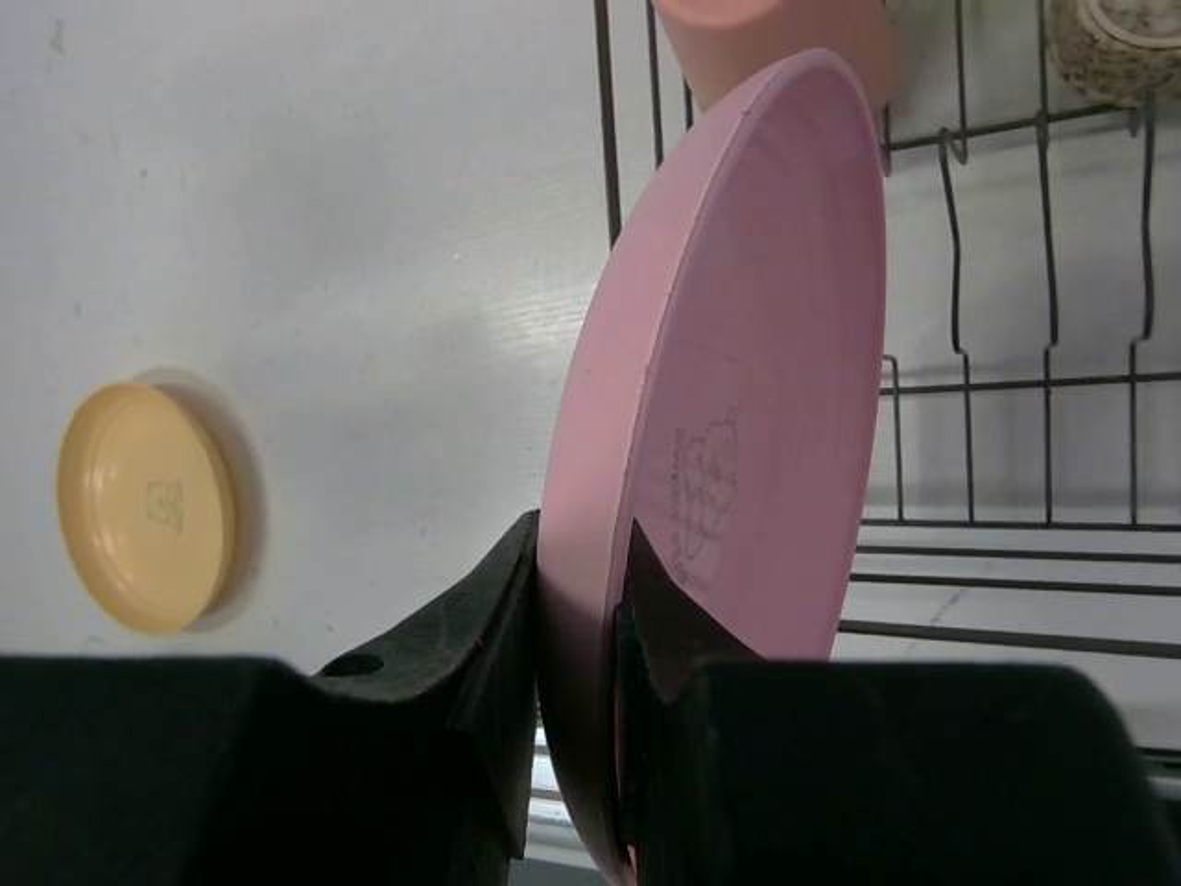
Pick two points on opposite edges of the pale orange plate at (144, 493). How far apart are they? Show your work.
True size: about 19.5 cm
Edges: (146, 386), (146, 632)
Size in the image = 632 - 386 = 246 px
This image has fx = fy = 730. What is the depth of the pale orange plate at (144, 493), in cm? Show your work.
Distance from the camera = focal length * true size / size in the image = 730 * 19.5 / 246 = 57.9 cm
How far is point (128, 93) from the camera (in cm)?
55.3
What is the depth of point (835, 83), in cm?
16.3
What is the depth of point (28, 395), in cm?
64.4
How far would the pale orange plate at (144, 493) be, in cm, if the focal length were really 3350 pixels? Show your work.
Distance from the camera = focal length * true size / size in the image = 3350 * 19.5 / 246 = 265.5 cm
